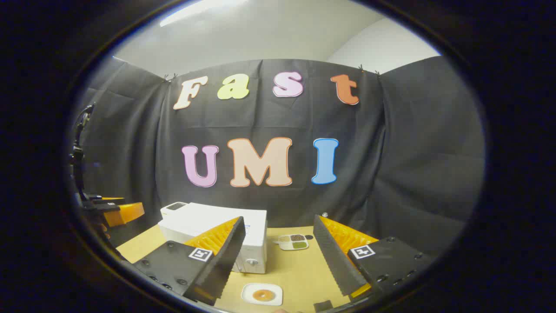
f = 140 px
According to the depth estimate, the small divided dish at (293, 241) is 654 mm from the camera.
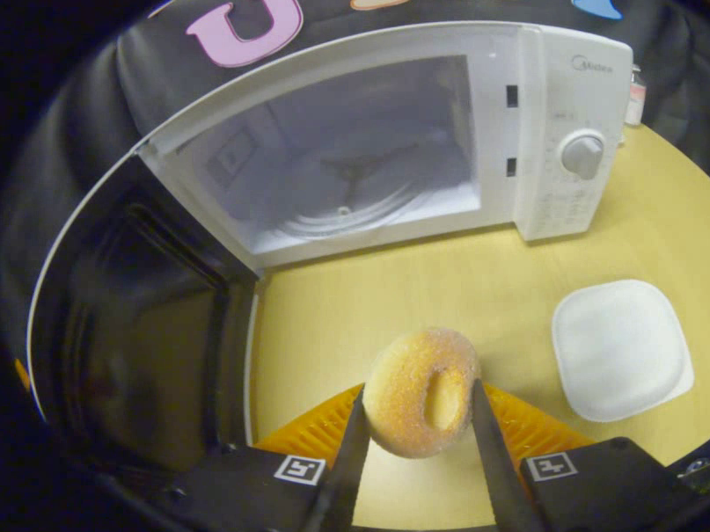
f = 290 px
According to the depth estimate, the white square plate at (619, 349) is 157 mm from the camera.
